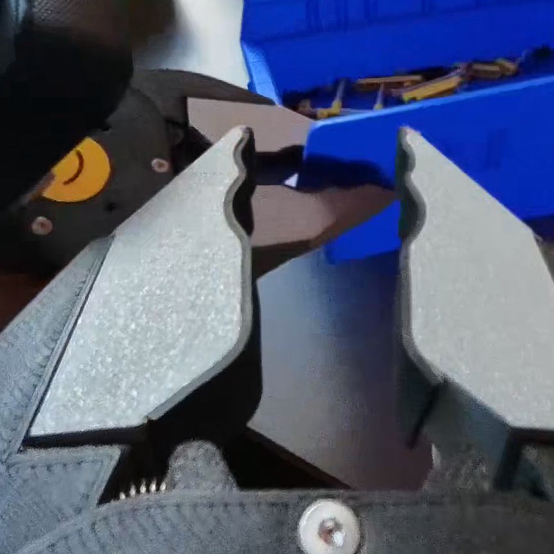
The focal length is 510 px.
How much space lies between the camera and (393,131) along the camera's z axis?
0.204 meters

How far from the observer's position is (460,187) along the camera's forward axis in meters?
0.103

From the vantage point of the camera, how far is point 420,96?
0.360m

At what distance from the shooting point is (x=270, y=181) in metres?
0.236

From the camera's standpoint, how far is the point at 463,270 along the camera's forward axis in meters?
0.085

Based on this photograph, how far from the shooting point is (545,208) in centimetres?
26.9
